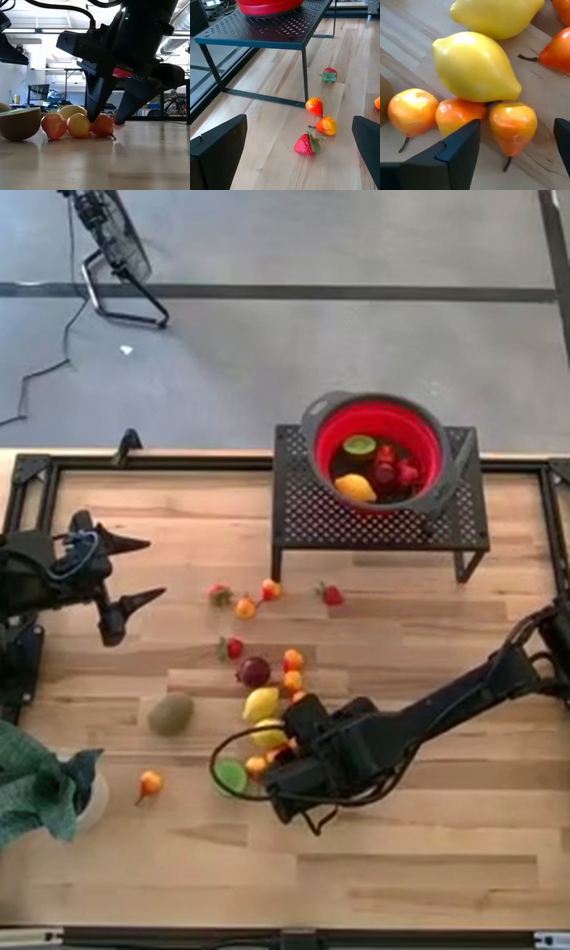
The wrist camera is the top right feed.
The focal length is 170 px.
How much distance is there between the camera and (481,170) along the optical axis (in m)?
0.126

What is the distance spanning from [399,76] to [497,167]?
10.8 cm

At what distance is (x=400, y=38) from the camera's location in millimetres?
158

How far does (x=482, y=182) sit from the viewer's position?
125mm

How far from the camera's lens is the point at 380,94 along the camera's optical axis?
0.431 ft

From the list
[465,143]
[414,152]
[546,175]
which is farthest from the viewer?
[414,152]

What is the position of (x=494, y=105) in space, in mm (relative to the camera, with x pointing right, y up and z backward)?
(14, -8, -119)

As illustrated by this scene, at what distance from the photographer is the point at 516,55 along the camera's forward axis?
0.427ft

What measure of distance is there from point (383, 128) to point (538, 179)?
0.126 metres

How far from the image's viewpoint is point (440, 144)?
7.3 centimetres

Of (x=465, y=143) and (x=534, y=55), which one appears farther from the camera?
(x=534, y=55)

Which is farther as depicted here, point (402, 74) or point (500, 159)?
point (402, 74)

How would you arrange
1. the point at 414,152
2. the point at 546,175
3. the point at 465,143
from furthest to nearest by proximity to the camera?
the point at 414,152 → the point at 546,175 → the point at 465,143

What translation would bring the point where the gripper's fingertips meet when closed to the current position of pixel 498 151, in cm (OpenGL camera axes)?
(-1.2, -2.3, -1.9)

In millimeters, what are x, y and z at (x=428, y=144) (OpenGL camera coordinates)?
(-34, -38, -139)

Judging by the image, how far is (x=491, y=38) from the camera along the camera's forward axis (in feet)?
0.392

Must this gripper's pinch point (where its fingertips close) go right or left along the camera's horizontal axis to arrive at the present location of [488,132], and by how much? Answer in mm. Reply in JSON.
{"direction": "left", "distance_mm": 19}

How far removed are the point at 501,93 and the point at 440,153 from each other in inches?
2.16

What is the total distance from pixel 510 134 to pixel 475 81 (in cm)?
3.8

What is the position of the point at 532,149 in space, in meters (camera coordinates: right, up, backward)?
(0.042, -0.039, -0.119)

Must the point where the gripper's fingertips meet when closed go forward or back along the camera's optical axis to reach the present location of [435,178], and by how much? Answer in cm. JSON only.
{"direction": "back", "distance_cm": 5.4}

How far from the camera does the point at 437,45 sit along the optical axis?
110 millimetres

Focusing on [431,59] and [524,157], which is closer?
[524,157]

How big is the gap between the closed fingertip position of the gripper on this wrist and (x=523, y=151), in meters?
0.028

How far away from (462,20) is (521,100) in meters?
0.070

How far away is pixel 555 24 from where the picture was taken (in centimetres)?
12.5

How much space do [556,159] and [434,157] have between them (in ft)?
0.299
